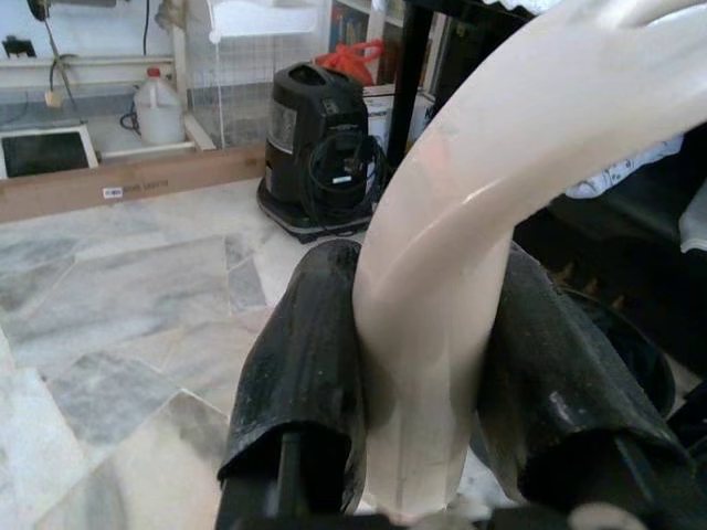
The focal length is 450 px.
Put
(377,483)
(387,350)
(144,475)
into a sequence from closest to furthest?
(387,350), (377,483), (144,475)

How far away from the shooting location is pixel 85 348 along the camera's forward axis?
0.92 meters

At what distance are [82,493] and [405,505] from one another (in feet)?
2.77

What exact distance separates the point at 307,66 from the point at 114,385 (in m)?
0.89

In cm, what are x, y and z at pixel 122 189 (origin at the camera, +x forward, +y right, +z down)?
(129.4, -67.6, -20.2)

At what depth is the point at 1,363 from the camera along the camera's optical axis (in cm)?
87.6

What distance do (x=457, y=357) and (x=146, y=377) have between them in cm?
95.6

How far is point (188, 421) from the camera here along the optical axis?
0.83 m

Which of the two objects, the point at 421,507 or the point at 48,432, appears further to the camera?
the point at 48,432

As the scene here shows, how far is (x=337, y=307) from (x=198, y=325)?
1005mm

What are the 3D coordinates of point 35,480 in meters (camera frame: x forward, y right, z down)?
(0.729, -0.520, 0.361)

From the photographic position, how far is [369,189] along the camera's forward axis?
1.21 meters

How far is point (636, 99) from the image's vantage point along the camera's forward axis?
75mm

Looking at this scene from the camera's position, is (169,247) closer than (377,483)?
No

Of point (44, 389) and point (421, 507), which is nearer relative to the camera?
point (421, 507)

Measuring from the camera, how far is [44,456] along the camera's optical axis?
0.76m

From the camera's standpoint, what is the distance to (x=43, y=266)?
3.550 ft

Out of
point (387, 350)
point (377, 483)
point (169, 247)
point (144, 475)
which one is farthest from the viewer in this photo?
point (169, 247)

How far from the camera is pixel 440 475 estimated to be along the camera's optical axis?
0.09 meters

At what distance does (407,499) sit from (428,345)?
0.149 ft

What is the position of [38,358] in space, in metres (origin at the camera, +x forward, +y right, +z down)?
(0.894, -0.636, 0.199)

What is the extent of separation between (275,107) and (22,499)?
3.099ft

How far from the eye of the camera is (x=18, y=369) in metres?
0.87
